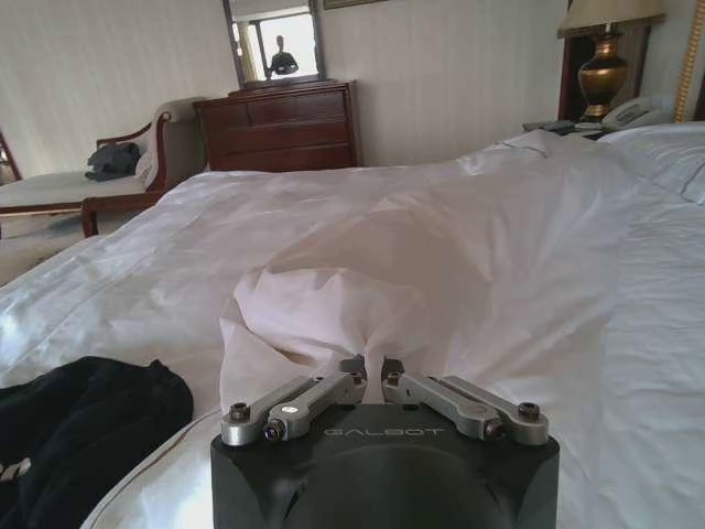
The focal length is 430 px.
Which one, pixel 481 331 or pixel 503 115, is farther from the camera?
pixel 503 115

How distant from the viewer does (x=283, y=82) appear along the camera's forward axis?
3430mm

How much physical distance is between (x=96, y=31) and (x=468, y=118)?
3.073 meters

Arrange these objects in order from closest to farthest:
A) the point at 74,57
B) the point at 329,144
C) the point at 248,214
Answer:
1. the point at 248,214
2. the point at 329,144
3. the point at 74,57

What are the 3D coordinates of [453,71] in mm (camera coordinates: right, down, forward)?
(816, -1512, 3293)

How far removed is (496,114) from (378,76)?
0.975 m

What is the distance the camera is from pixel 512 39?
124.17 inches

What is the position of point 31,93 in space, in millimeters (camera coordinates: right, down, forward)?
(-2748, -1525, 3727)

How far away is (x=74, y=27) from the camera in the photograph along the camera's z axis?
345.2cm

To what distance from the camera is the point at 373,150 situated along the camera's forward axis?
142.45 inches

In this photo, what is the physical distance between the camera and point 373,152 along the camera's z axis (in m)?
3.627

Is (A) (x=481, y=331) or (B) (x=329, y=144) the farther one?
(B) (x=329, y=144)

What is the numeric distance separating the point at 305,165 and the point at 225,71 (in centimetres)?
109.2

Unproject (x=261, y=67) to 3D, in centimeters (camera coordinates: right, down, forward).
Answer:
(-67.4, -158.4, 339.6)

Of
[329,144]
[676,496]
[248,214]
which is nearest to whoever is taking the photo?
[676,496]

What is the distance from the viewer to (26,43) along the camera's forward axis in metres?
3.548

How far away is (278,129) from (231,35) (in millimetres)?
874

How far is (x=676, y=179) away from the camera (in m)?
1.193

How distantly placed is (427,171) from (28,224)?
12.842 ft

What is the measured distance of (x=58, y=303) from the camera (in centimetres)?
88.2

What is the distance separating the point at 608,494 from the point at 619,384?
129 millimetres

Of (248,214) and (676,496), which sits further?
(248,214)

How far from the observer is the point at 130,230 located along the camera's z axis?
4.256 feet
